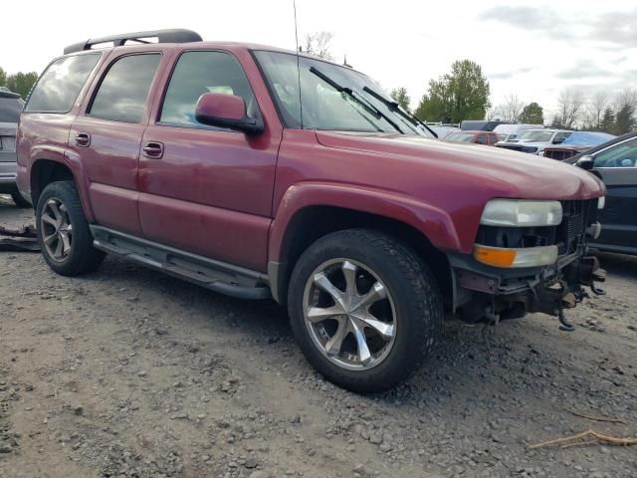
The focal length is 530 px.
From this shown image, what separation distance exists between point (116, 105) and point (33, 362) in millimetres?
2014

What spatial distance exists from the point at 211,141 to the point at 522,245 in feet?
6.17

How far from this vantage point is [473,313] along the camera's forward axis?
260 centimetres

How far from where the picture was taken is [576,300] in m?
2.93

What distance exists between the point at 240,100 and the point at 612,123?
58.1 m

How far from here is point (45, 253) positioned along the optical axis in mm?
4629

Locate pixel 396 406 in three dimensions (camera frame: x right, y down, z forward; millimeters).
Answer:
(397, 853, 2711)

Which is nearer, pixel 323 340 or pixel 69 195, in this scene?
pixel 323 340

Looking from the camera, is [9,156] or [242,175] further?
[9,156]

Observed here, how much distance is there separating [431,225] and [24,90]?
72734 mm

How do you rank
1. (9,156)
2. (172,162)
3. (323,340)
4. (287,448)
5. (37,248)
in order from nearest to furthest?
1. (287,448)
2. (323,340)
3. (172,162)
4. (37,248)
5. (9,156)

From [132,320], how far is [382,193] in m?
2.06

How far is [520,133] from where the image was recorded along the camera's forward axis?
23.7 meters

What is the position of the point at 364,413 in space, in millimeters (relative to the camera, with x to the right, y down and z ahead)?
(229, 863, 2633)

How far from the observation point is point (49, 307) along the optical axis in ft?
12.5

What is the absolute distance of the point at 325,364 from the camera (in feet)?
9.38

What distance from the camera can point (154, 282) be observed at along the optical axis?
14.8 feet

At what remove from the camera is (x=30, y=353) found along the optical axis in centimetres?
307

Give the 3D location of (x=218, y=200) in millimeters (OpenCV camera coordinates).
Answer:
(-606, -232, 3227)

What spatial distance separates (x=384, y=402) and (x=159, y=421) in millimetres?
1108

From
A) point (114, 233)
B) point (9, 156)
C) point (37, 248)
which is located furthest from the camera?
point (9, 156)

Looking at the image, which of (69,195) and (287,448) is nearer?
(287,448)

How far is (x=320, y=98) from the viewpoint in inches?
133
